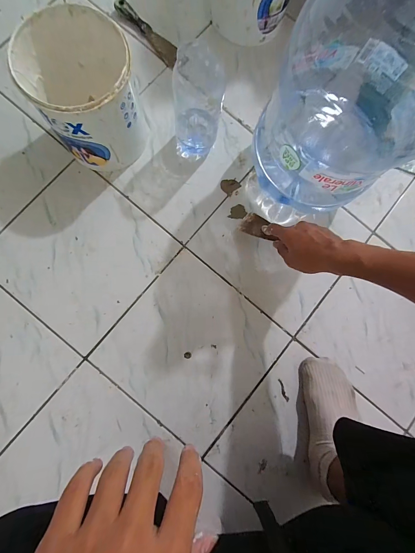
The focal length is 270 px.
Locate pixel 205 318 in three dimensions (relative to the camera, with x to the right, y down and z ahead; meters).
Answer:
(-0.004, 0.088, 0.554)

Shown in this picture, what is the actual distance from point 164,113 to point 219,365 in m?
0.571

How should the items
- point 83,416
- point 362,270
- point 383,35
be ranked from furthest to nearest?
point 83,416, point 383,35, point 362,270

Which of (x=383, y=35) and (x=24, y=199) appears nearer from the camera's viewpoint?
(x=383, y=35)

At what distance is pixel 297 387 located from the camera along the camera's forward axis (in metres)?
0.549

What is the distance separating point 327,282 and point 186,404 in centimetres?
38.8

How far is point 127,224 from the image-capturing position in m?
0.564

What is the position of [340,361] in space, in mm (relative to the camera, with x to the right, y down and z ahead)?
(281, 181, 565)

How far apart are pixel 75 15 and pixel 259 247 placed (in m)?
0.505

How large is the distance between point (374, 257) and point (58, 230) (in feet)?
1.853

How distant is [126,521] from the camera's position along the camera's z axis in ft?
0.494

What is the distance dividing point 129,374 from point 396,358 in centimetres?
56.7

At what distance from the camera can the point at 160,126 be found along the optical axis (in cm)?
60.4

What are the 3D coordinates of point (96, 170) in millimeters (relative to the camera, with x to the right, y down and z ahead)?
(-239, -226, 571)

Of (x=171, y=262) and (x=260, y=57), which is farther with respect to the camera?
(x=260, y=57)

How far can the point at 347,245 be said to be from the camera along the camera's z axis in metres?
0.380

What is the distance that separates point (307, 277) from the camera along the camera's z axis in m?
0.566

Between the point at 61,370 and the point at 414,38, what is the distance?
811mm

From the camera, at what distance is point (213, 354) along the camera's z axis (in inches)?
21.49

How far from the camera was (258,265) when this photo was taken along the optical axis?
570 millimetres

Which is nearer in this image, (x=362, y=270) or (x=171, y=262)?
(x=362, y=270)

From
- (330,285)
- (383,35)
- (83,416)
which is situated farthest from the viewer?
(330,285)

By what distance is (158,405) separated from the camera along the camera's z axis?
0.529 m
